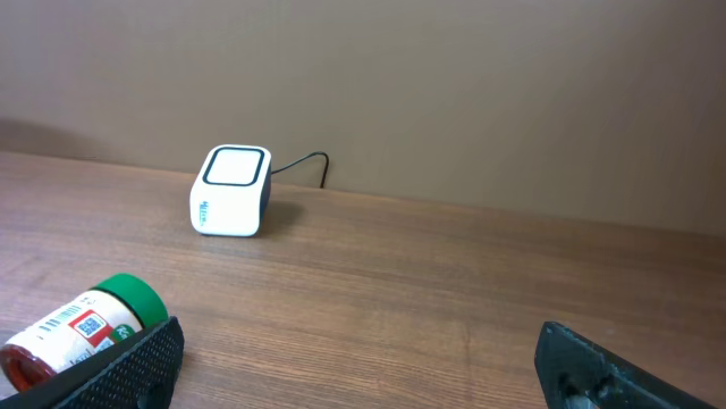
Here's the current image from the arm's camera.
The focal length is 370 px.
Tell me the distance from the viewpoint to pixel [557, 276]. -> The camera is 459 millimetres from pixel [557, 276].
What's the length of the vector from pixel [619, 61] to pixel [166, 266]? -> Close to 646 millimetres.
Need depth of pixel [549, 257] from the camera. -> Roughly 497 millimetres from the viewpoint.
how about pixel [302, 309], is it farther than 200 millimetres from the camera
Return a boolean. -> True
How much is the distance from pixel [557, 276] to pixel [549, 257]? -> approx 43 millimetres
Please determine how far apart pixel [360, 235] and pixel [615, 177] are. -> 417 millimetres
